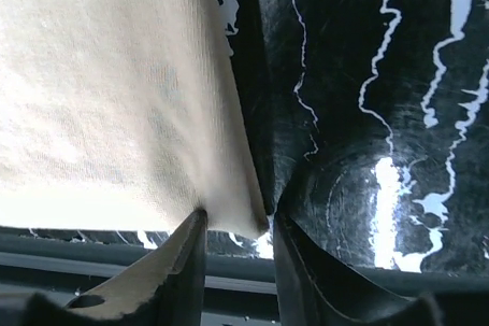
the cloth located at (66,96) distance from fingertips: 7.0 cm
